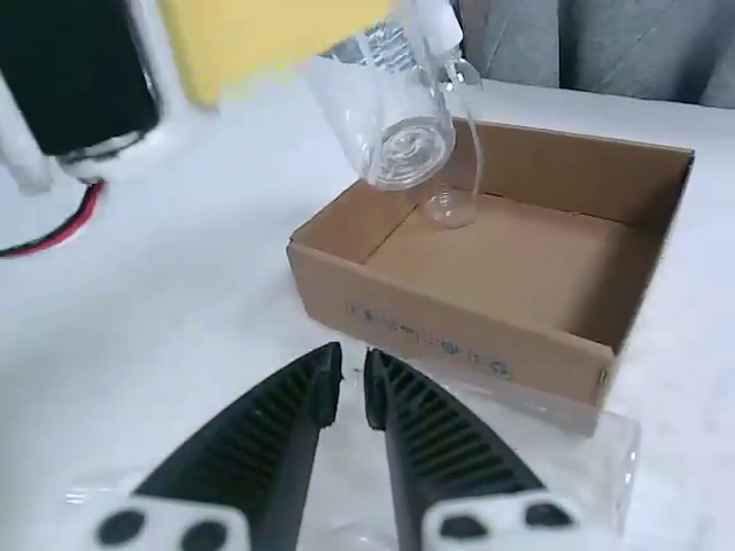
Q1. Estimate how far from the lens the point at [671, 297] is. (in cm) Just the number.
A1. 27.6

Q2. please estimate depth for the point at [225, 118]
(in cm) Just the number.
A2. 53.1

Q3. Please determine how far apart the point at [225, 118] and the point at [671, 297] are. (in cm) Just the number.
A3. 43.8

